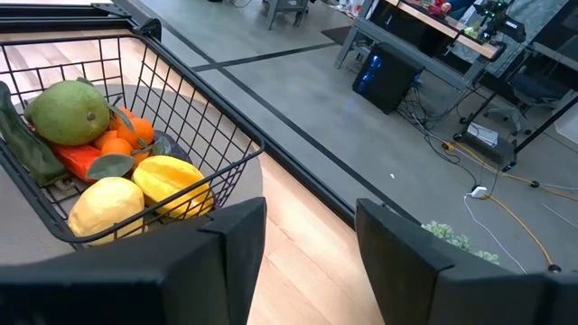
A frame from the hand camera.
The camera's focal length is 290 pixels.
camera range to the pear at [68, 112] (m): 0.33
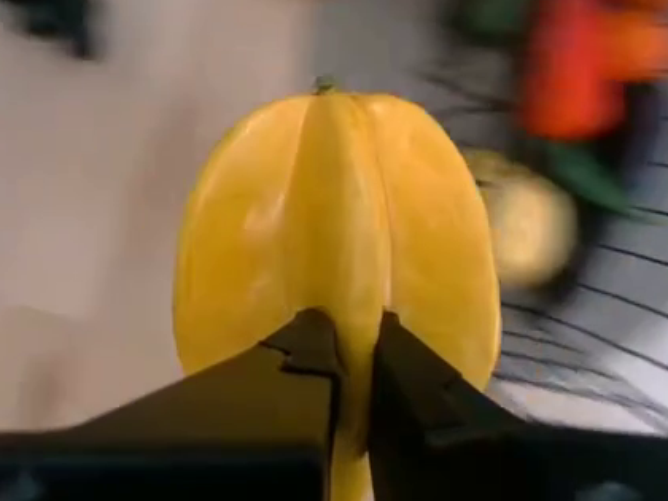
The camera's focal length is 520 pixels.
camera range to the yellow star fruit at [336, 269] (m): 0.10
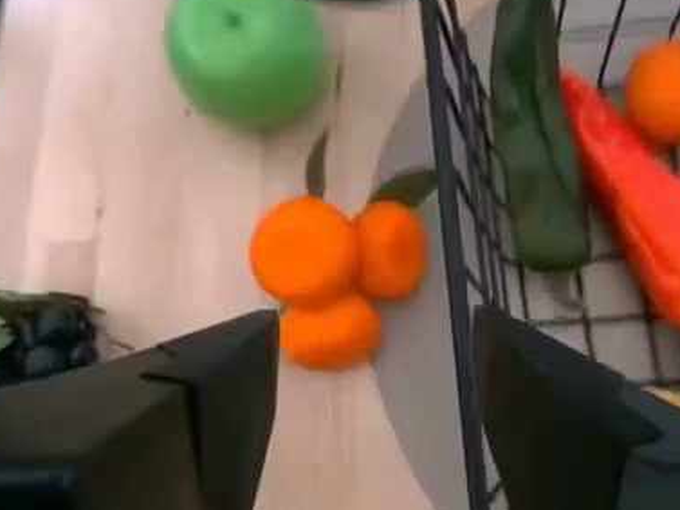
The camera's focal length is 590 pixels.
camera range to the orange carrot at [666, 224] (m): 0.22
